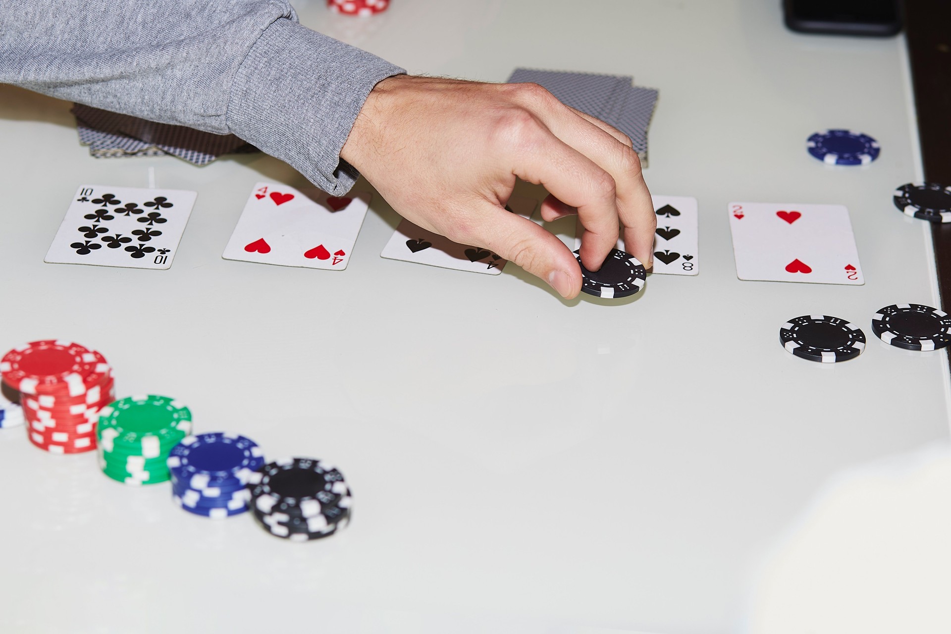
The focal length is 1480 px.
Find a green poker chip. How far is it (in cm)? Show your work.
Pixel: (140, 437)
Edges: (106, 474), (175, 400)
Apparent size = sqrt((175 - 106)**2 + (474 - 400)**2) = 101 px
True size ~ 4.1 cm
Distance from the camera = focal length * true size / apparent size = 1480 * 4.1 / 101 = 60.1 cm
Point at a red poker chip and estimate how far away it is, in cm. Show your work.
Pixel: (71, 403)
Edges: (24, 407), (114, 396)
Apparent size = sqrt((114 - 24)**2 + (407 - 396)**2) = 91 px
True size ~ 3.7 cm
Distance from the camera = focal length * true size / apparent size = 1480 * 3.7 / 91 = 60.2 cm
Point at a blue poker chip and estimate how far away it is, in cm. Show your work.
Pixel: (214, 460)
Edges: (167, 464), (263, 456)
Apparent size = sqrt((263 - 167)**2 + (464 - 456)**2) = 96 px
True size ~ 3.9 cm
Distance from the camera = focal length * true size / apparent size = 1480 * 3.9 / 96 = 60.1 cm
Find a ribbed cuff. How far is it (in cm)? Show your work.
Pixel: (303, 100)
Edges: (285, 18), (330, 193)
Apparent size = sqrt((330 - 285)**2 + (193 - 18)**2) = 181 px
True size ~ 8.9 cm
Distance from the camera = focal length * true size / apparent size = 1480 * 8.9 / 181 = 72.8 cm
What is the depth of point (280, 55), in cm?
73.1
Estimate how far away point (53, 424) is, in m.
0.61
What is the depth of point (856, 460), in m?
0.63
